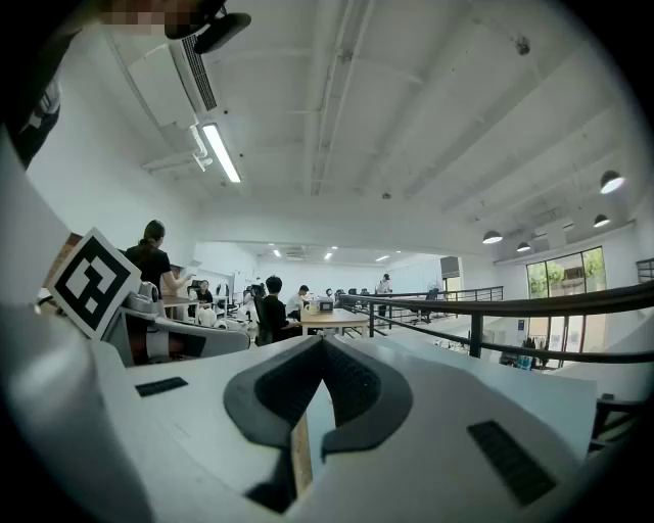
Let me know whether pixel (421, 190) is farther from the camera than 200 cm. yes
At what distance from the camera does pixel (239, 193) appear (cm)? roughly 362.3 cm
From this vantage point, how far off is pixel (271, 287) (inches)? roughly 80.2 in
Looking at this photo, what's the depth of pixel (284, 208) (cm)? roughly 373.7 cm
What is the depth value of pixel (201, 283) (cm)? roughly 303.3 cm
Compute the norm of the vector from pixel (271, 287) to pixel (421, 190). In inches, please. roughly 164.8 in
